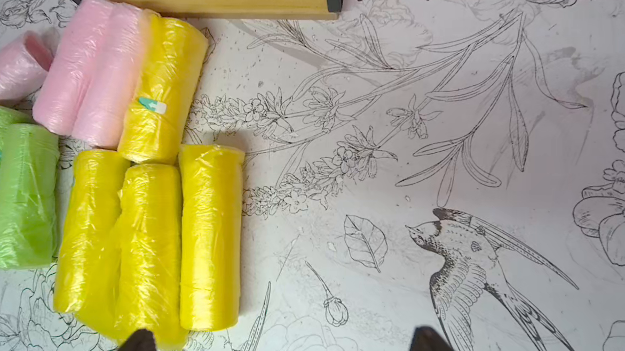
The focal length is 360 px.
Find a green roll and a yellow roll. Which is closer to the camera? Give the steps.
Green roll: pixel (21, 212), depth ≈ 34.9 cm
Yellow roll: pixel (210, 163), depth ≈ 31.3 cm
Comparison: 31.3 < 34.9
Answer: yellow roll
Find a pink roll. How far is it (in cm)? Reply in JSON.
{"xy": [7, 77], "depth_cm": 39.8}
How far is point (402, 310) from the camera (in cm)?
29.1
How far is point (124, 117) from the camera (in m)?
0.362
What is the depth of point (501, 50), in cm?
32.0
